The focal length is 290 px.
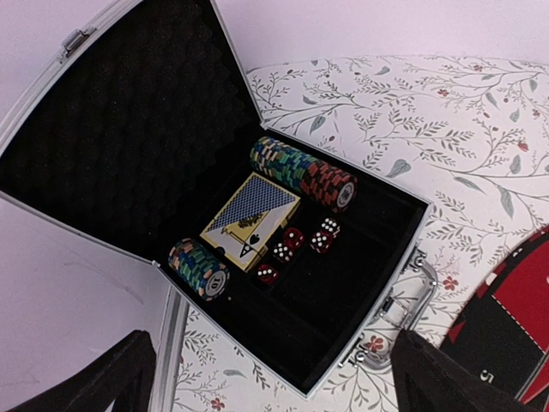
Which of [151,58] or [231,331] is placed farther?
[231,331]

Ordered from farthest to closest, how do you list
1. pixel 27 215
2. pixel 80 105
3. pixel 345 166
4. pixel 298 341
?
pixel 345 166
pixel 298 341
pixel 27 215
pixel 80 105

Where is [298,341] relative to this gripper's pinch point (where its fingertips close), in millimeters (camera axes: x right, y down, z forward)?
(23, 70, 144)

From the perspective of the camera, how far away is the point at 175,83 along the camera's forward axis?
219 millimetres

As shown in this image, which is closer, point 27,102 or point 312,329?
point 27,102

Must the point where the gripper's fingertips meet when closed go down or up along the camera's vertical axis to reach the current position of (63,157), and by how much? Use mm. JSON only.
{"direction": "up", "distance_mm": 83}

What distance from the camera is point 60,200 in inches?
7.03

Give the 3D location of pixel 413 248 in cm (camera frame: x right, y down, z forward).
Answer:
(12.0, 3.9, 22.7)

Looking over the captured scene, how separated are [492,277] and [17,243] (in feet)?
1.364

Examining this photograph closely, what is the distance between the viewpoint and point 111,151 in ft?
0.664

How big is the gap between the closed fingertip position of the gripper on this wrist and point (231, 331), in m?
0.168

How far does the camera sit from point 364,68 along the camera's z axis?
0.382 metres

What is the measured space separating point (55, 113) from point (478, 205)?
373 mm

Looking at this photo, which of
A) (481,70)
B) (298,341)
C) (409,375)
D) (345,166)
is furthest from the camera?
(481,70)

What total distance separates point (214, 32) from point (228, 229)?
0.611 feet

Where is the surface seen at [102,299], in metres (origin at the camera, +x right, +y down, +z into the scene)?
(-0.176, 0.101, 0.257)

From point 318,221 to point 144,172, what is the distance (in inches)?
6.66

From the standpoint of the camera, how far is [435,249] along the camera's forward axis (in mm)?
250

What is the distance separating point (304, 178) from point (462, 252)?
0.568 ft

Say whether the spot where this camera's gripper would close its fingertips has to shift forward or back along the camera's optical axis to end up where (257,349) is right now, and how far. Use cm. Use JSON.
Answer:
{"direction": "forward", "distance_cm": 13.7}

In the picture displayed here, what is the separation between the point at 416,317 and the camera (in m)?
0.221

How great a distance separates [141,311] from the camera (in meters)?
0.310

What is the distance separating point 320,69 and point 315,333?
0.357 metres

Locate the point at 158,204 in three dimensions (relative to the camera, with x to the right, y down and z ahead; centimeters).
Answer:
(-11.3, 0.2, 27.6)

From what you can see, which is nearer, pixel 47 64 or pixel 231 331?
pixel 47 64

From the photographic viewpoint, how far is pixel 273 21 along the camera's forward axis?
1.204 ft

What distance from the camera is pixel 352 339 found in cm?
20.8
